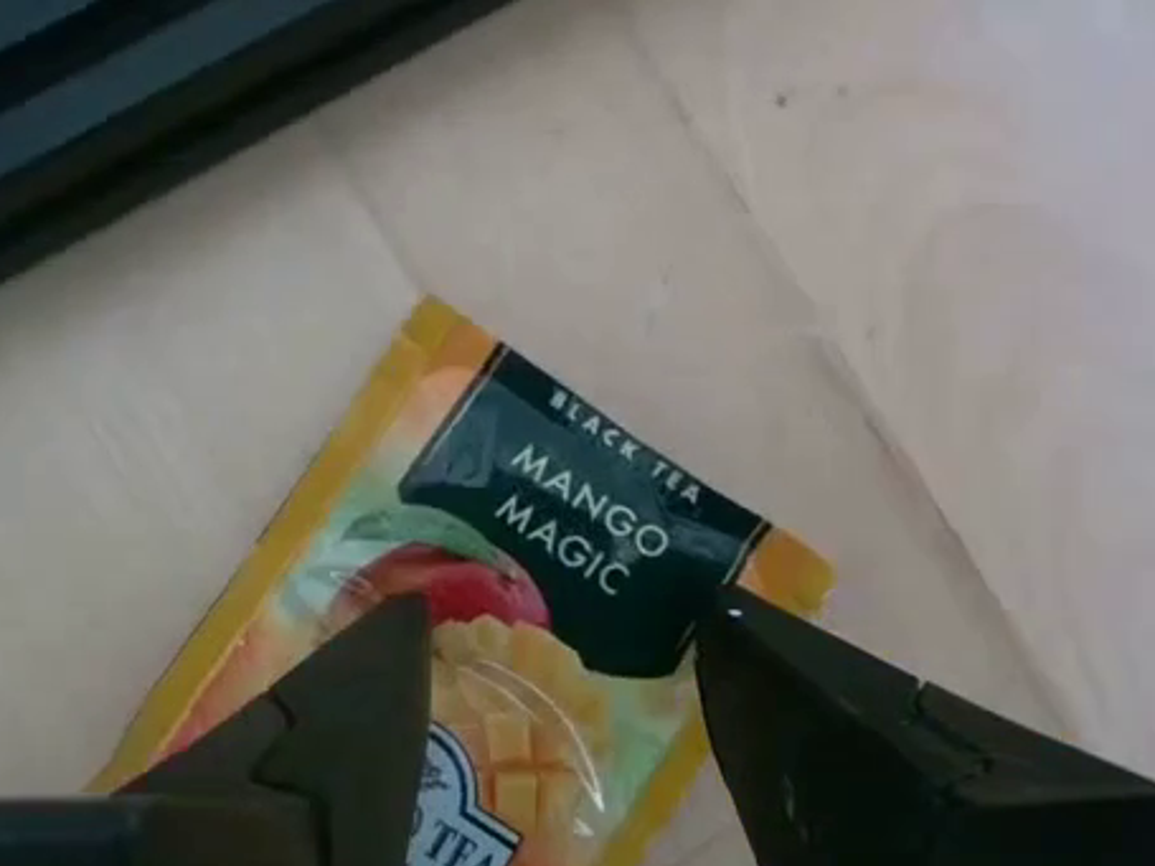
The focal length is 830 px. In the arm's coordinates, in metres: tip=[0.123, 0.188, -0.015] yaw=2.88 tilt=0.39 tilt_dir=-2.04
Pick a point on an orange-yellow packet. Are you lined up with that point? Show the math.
Orange-yellow packet: pixel (481, 499)
Where the gripper would land: (554, 608)
Offset right in the picture ≈ -0.010 m
Offset up in the picture ≈ 0.014 m
Picture right, in the arm's axes = (cos(yaw), sin(yaw)) = (cos(2.88), sin(2.88)) = (-0.966, 0.259)
Picture up, in the arm's axes = (-sin(yaw), cos(yaw)) = (-0.259, -0.966)
Move = offset right × picture right + offset up × picture up = -0.010 × (-0.966, 0.259) + 0.014 × (-0.259, -0.966) = (0.006, -0.016) m
Goal = tip + move = (0.123, 0.188) + (0.006, -0.016) = (0.129, 0.172) m
Distance to move = √(0.006² + (-0.016)²) = 0.017 m
Lined up (within 0.02 m)? 0.017 < 0.02, so yes
